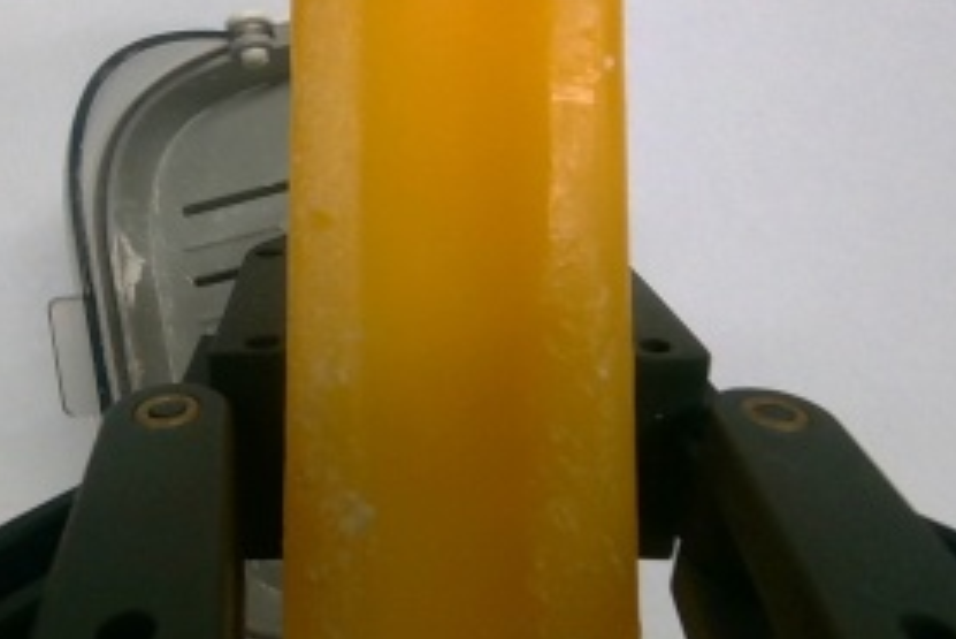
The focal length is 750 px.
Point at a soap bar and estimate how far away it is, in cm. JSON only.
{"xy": [457, 506], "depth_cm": 7.0}
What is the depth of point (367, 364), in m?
0.071
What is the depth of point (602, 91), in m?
0.074
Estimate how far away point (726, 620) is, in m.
0.073
